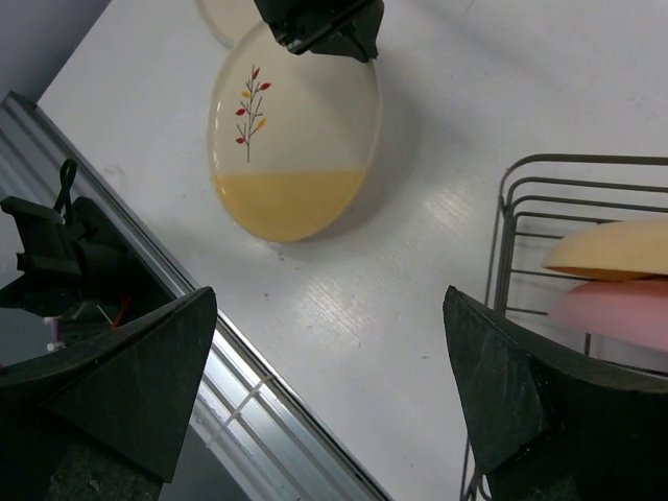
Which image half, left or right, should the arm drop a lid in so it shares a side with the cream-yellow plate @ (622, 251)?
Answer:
right
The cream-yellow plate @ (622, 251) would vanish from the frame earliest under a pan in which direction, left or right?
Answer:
left
